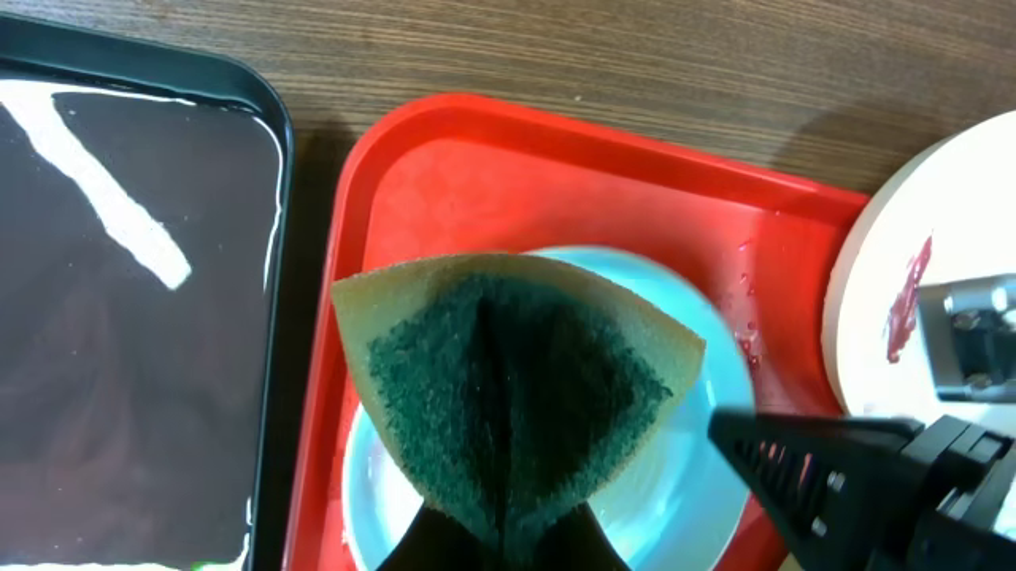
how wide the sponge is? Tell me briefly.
Roughly 4.4 cm.

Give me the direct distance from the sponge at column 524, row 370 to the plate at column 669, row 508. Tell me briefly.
Around 21.8 cm.

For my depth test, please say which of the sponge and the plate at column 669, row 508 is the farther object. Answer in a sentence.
I think the plate.

